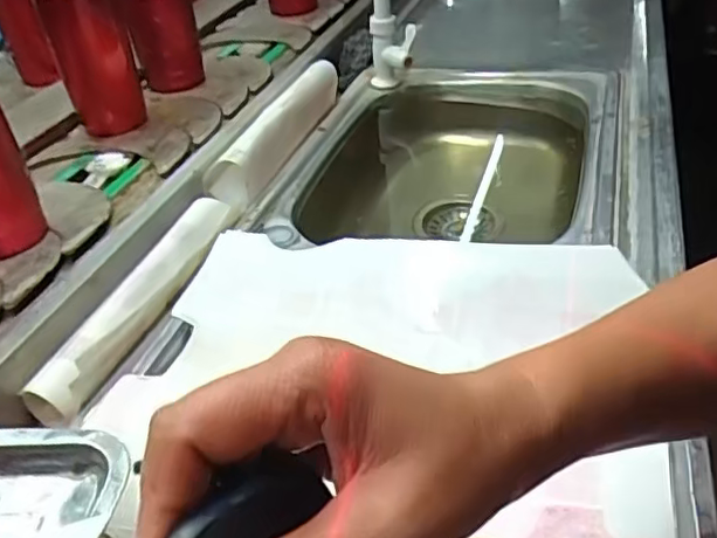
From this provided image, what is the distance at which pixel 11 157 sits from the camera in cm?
65.2

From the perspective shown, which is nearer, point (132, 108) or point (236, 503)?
point (236, 503)

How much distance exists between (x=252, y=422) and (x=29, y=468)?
27.3cm

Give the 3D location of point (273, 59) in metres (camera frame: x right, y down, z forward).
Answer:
(-0.129, -0.320, 1.088)

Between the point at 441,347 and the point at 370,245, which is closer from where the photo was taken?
the point at 441,347

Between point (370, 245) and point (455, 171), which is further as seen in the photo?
point (455, 171)

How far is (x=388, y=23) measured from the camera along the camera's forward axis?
930 millimetres

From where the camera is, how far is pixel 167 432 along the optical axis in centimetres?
19.0

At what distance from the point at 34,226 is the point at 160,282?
153 millimetres

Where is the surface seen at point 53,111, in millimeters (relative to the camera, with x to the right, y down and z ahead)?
(-444, -230, 1062)

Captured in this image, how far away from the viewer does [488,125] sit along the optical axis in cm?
101.6

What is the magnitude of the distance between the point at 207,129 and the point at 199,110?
0.07 metres

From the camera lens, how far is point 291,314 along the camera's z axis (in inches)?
22.30

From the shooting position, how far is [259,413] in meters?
0.19

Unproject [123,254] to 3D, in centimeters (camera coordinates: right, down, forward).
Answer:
(-20.2, -1.3, 62.3)

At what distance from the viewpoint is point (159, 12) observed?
900mm

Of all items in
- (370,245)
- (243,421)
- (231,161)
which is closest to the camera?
(243,421)

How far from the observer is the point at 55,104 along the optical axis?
1.06 meters

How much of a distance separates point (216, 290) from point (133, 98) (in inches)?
16.23

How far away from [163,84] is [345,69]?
264 mm

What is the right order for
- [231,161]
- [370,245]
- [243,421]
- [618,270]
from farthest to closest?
1. [231,161]
2. [370,245]
3. [618,270]
4. [243,421]

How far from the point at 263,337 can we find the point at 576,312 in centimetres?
24.0

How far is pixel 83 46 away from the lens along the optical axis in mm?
844
